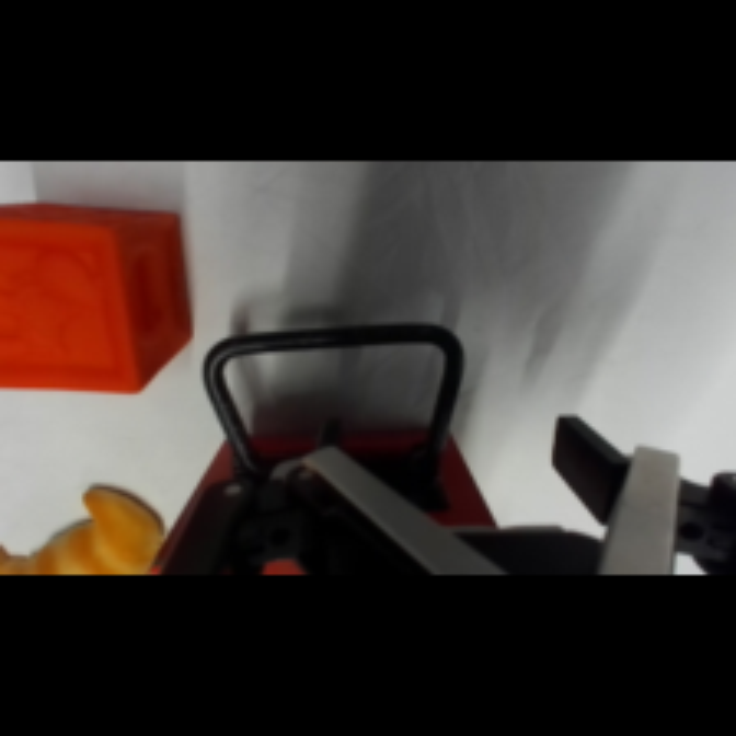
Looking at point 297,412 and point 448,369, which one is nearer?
point 448,369

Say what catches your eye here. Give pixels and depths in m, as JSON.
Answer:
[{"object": "orange-red block", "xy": [83, 297], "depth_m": 0.126}, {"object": "orange toy", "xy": [110, 530], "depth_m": 0.210}]

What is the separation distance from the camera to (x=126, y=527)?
0.696 ft

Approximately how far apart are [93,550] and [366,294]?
198 mm

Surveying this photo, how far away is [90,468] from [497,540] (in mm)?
217

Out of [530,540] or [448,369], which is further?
[448,369]

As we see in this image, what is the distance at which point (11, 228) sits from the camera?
116 mm

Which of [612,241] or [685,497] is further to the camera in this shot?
[612,241]

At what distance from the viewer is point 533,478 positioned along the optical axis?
228 mm

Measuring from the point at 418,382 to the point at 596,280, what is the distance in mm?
94

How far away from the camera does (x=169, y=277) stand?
0.16 m

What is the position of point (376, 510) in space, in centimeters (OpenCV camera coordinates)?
(0.1, 3.0, 8.6)

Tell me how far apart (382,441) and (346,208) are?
0.11m

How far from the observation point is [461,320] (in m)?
0.19

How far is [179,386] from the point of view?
19.4 cm

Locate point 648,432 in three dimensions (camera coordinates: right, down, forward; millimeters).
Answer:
(154, 33, 218)

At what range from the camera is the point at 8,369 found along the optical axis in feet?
0.43

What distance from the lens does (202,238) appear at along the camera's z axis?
167 millimetres
